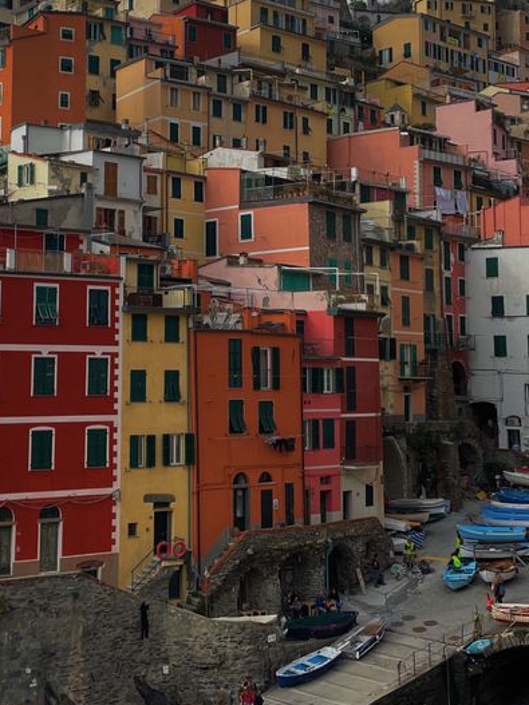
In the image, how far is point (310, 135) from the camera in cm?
7343

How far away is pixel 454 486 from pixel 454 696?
20189mm

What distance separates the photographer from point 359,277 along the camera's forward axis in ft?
186

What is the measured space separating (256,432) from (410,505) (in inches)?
516

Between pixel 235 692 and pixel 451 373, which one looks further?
pixel 451 373

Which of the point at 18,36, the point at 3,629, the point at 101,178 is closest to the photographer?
the point at 3,629

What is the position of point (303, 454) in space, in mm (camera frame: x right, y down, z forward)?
(1562, 4133, 45395)

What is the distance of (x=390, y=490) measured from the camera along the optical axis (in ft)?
184

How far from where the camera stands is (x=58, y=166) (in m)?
51.4

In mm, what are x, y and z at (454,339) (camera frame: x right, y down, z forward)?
(11265, -896, 65348)

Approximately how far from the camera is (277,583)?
139ft

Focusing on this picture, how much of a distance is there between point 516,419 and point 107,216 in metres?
26.9

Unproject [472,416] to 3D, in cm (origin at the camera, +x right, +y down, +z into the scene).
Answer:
(1233, 372, 6614)

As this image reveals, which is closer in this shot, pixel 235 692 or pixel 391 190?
pixel 235 692

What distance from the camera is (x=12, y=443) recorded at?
36724mm

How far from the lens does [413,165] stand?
69.8 metres

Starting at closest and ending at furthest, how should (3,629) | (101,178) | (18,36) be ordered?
1. (3,629)
2. (101,178)
3. (18,36)

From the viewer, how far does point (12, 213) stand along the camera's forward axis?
135 feet

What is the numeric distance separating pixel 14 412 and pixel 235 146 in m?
37.1

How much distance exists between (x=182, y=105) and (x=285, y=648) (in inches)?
1531

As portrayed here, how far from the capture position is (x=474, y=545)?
4768 centimetres

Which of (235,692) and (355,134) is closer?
(235,692)

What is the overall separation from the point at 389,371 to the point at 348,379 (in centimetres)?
990
